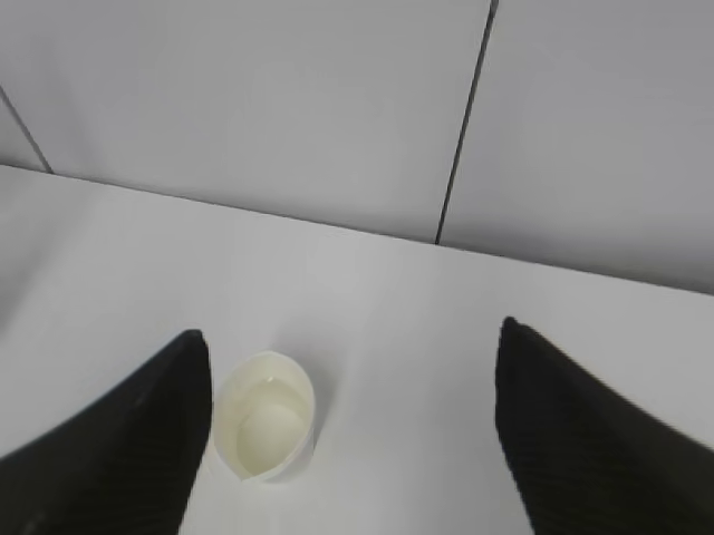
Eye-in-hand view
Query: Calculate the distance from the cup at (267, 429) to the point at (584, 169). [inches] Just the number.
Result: 13
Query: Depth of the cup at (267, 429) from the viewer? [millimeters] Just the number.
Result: 424
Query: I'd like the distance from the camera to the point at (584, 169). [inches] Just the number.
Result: 17
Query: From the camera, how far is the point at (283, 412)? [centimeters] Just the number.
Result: 43
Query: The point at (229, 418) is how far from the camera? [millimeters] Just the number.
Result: 385
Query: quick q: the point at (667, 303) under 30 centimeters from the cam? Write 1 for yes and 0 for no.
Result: 0
